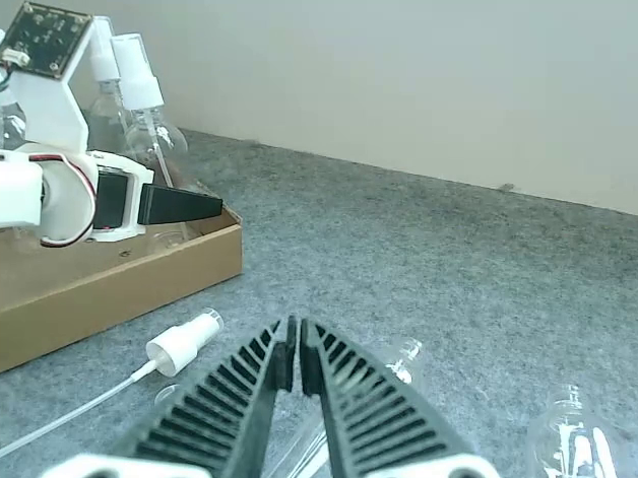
(1) Is the pale wall at (400, 67) nearer than 31 cm to the camera or not? (yes/no)
Solution: No.
(2) Would you say point (147, 440) lies more than 20 cm from where the camera is? (yes/no)
Solution: No.
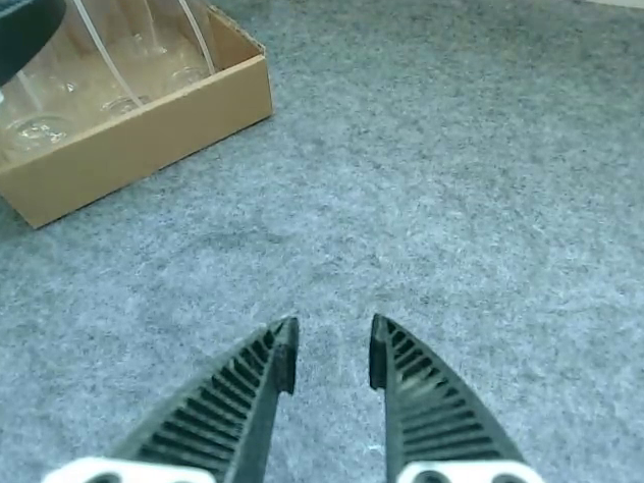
(3) Is point (269, 383) nearer than 8 cm to the camera or not? (yes/no)
Solution: No.
(4) Would you say the box at (150, 130) lies more than 9.8 cm from where the camera is? (yes/no)
Solution: Yes.
